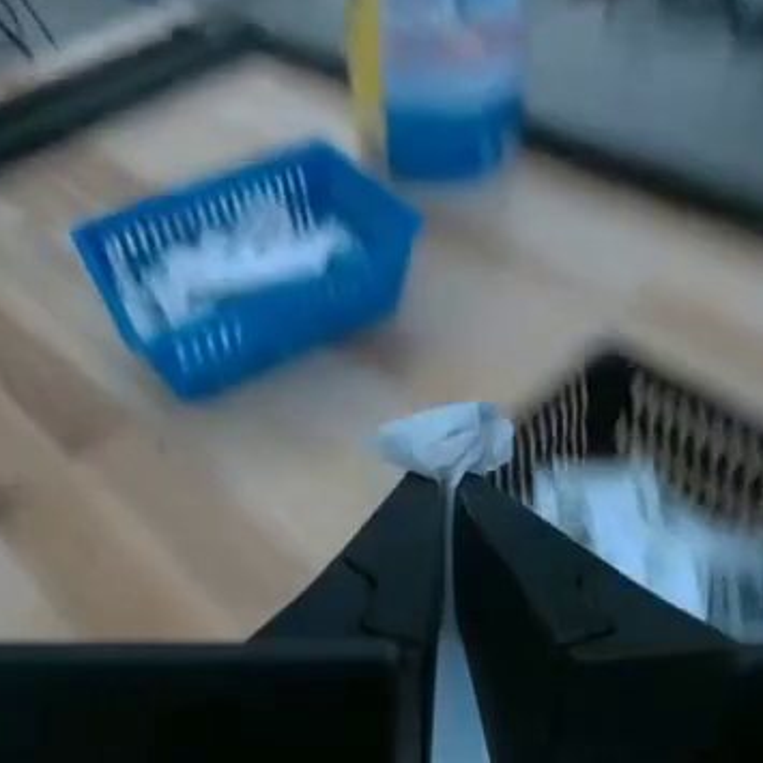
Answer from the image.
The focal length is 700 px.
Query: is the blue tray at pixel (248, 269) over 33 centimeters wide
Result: No
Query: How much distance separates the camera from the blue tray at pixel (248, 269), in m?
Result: 0.360 meters
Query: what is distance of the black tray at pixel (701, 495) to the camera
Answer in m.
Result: 0.260 meters
